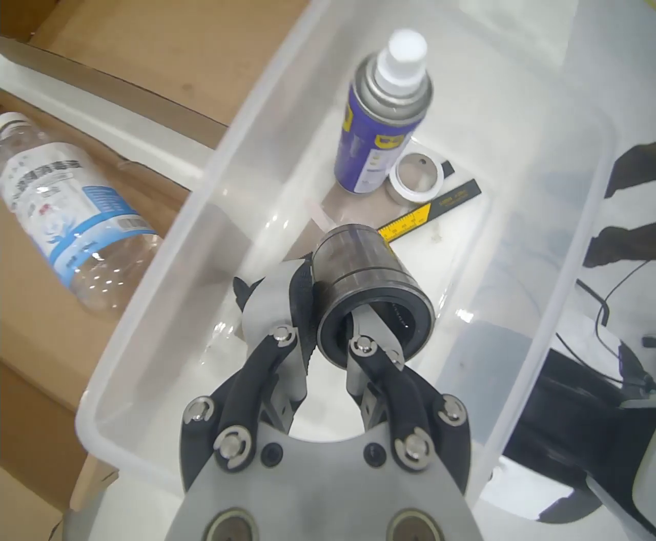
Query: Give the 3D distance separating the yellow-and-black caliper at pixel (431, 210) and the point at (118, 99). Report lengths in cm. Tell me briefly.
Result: roughly 27.9 centimeters
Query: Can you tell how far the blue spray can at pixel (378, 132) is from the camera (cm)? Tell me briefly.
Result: Looks like 13.0 centimeters.
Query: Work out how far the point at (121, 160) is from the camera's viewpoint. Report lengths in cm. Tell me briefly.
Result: Approximately 14.8 centimeters.
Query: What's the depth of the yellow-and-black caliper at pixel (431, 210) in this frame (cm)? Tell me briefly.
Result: Somewhere near 21.5 centimeters.
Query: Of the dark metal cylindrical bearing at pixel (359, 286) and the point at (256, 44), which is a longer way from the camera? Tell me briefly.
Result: That's the point at (256, 44).
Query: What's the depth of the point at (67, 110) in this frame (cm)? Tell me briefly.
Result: Close to 20.2 centimeters.
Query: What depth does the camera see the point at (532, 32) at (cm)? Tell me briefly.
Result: Somewhere near 23.8 centimeters.
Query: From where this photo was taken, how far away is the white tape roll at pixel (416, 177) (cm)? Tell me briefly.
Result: The camera is 21.6 centimeters from the white tape roll at pixel (416, 177).
